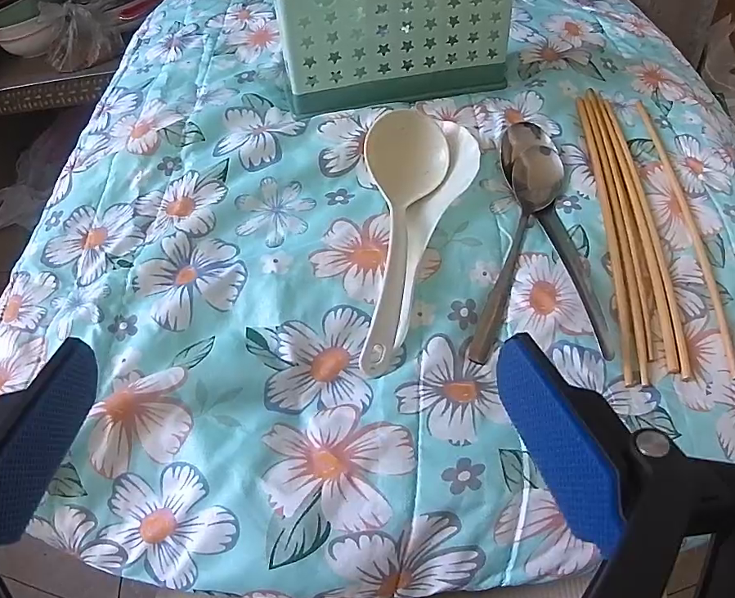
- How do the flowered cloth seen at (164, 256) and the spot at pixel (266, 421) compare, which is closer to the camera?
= spot at pixel (266, 421)
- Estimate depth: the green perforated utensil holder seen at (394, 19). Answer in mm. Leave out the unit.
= 317
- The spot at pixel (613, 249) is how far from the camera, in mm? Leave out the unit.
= 289
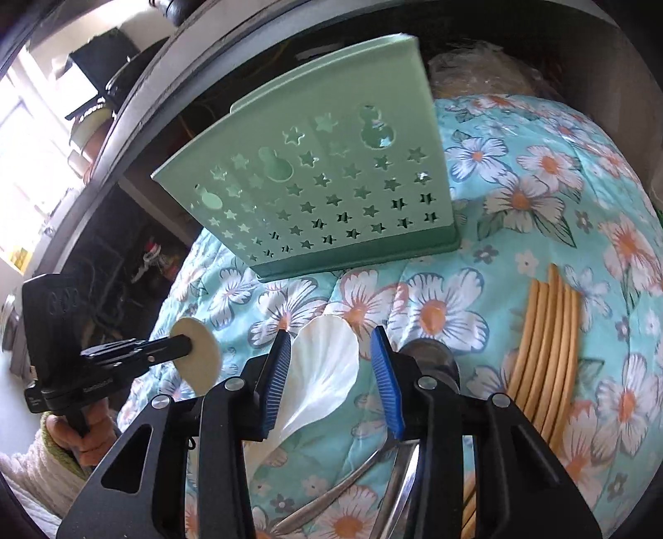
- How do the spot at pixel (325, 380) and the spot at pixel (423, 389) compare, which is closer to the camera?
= spot at pixel (423, 389)
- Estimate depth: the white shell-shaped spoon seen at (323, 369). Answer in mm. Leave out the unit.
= 165
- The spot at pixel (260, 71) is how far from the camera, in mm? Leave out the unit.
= 688
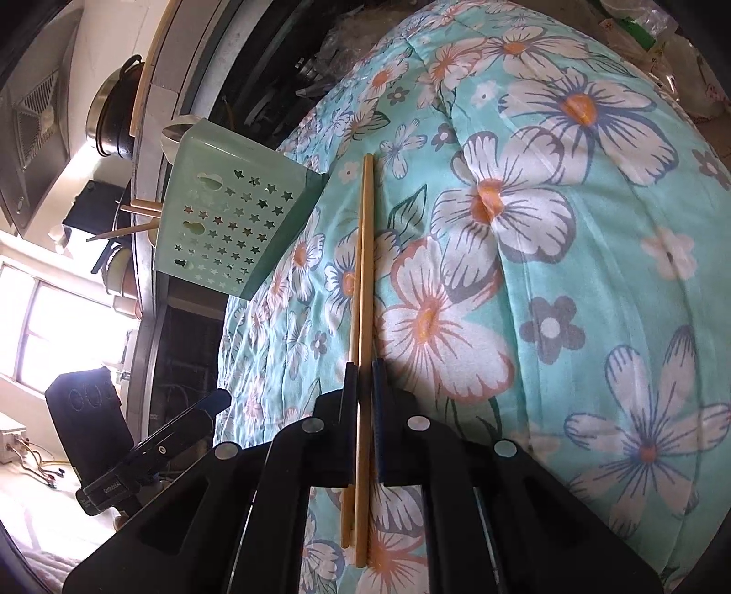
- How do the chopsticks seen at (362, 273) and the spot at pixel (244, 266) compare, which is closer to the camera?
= chopsticks seen at (362, 273)
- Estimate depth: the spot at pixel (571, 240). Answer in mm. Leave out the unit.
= 60
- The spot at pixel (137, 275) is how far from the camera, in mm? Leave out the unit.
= 708
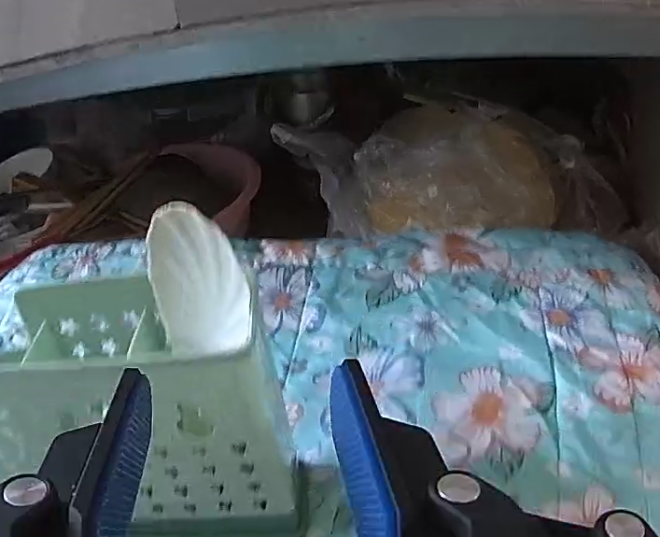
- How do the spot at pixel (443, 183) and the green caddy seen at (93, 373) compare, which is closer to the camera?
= green caddy seen at (93, 373)
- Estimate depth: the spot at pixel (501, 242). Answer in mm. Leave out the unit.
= 464
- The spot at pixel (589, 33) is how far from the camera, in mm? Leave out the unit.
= 306
